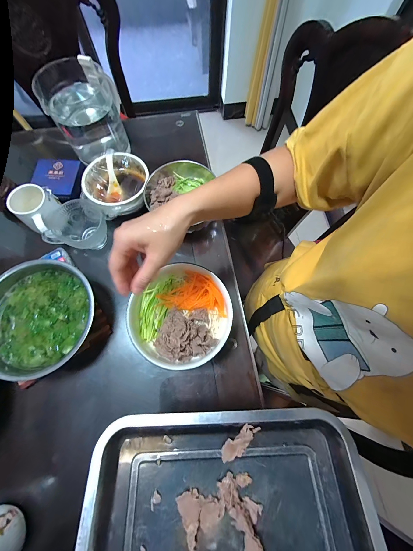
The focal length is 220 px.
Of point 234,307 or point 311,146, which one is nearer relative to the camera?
point 311,146

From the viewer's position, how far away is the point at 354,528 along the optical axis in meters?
0.227

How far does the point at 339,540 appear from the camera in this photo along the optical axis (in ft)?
0.744

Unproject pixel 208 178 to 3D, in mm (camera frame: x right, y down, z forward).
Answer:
(5, -245, 549)

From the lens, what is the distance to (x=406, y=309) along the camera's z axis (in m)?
0.190

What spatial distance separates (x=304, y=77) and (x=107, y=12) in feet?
2.223

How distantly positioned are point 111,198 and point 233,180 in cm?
34.7

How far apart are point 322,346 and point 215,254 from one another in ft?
1.043

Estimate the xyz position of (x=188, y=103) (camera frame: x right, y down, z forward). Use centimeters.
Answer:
(-15.8, -147.1, 186.1)

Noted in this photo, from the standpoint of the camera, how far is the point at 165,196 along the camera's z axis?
500mm

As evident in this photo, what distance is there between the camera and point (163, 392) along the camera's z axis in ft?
1.436

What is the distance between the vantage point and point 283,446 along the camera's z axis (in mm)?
266

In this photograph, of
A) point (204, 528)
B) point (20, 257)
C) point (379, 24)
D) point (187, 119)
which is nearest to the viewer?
point (204, 528)

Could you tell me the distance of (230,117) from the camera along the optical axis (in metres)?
1.874

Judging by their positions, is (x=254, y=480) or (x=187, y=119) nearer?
(x=254, y=480)

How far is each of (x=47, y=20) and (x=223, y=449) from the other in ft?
4.068

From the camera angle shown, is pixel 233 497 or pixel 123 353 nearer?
pixel 233 497

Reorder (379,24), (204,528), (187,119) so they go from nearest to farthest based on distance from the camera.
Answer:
(204,528)
(379,24)
(187,119)

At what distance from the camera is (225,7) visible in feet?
4.482

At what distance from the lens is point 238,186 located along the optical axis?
0.278 m

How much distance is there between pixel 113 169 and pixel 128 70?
2358 millimetres

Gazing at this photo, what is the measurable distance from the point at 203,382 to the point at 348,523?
0.896 feet

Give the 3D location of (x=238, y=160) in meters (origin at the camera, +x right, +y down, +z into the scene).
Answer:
(0.257, -0.914, 1.724)
